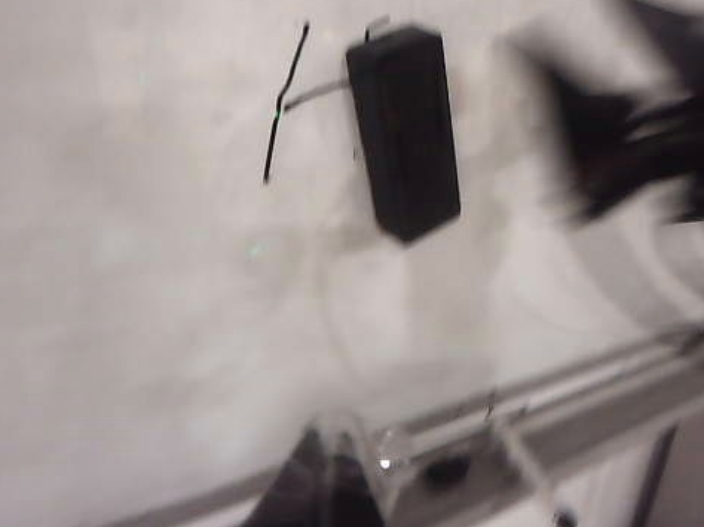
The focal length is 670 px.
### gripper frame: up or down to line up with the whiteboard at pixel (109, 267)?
down

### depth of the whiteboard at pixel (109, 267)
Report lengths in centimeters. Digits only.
33.6

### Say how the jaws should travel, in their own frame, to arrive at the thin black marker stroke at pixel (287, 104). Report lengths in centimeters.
left: 4.8 / down: 6.0 / forward: 27.1

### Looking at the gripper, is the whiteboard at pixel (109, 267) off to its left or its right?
left

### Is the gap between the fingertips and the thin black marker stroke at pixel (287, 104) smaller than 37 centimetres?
Yep

